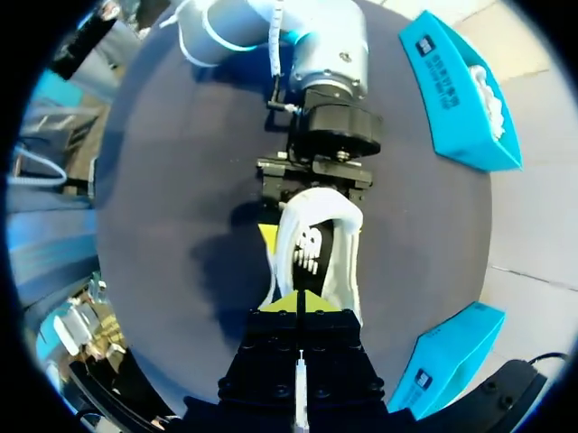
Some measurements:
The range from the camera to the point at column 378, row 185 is 27.2 centimeters.
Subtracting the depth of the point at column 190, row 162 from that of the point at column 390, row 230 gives 6.5 centimeters.
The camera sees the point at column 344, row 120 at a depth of 12.3 centimeters.
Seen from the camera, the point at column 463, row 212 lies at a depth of 32.6 centimeters.
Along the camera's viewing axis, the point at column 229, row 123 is 22.4 centimeters out.
